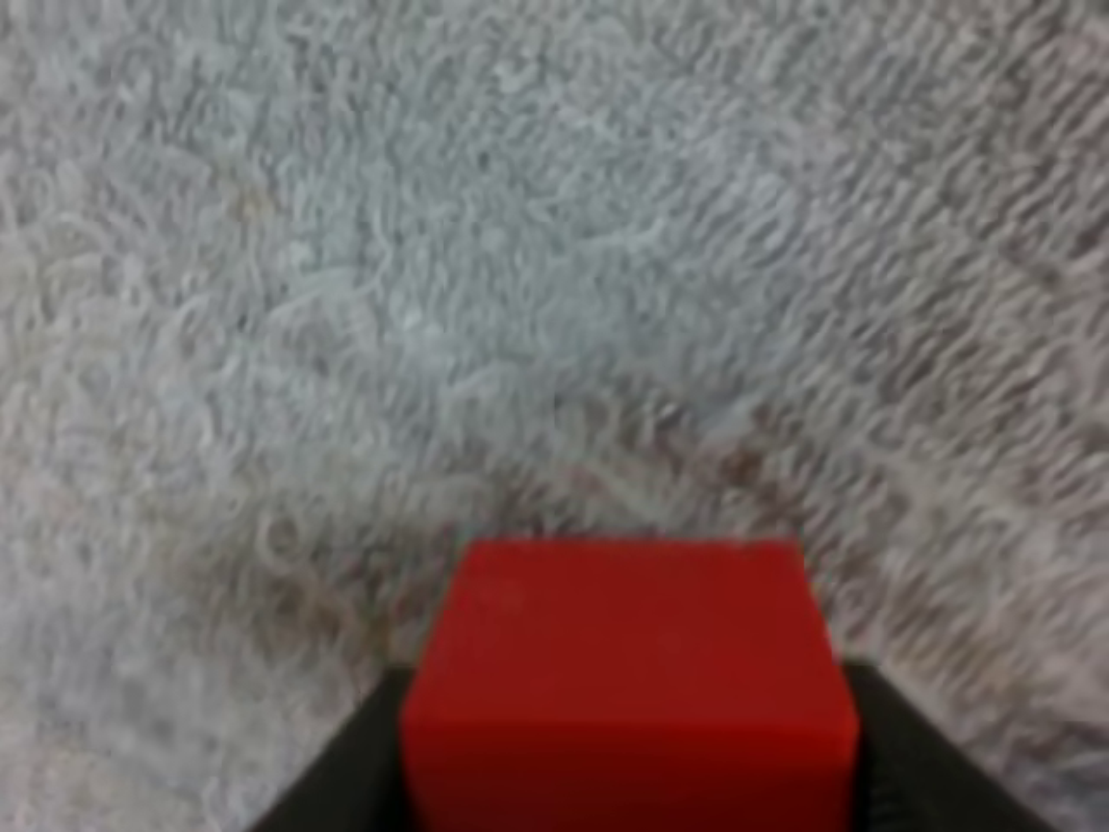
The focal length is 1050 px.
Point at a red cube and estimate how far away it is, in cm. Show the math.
Pixel: (610, 685)
Endpoints: (413, 686), (846, 686)
Apparent size = 846 − 413 = 433 px
True size ≈ 3.8 cm
Depth = focal length × true size / apparent size = 1050 × 3.8 / 433 = 9.2 cm
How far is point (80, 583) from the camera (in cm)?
13.6
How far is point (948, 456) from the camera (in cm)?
11.6
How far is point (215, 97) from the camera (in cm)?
11.5
